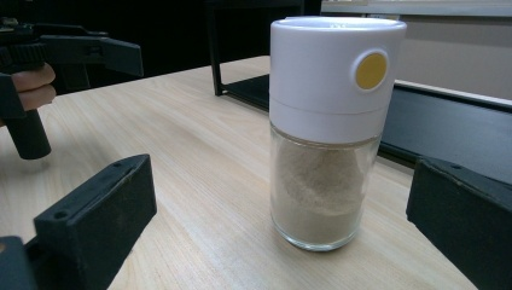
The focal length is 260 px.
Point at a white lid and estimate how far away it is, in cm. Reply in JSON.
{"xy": [335, 52], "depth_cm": 10.6}
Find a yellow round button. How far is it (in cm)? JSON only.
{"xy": [370, 73], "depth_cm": 11.1}
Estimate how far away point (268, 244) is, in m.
0.180
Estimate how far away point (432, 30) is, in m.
1.318
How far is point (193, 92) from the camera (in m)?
0.477
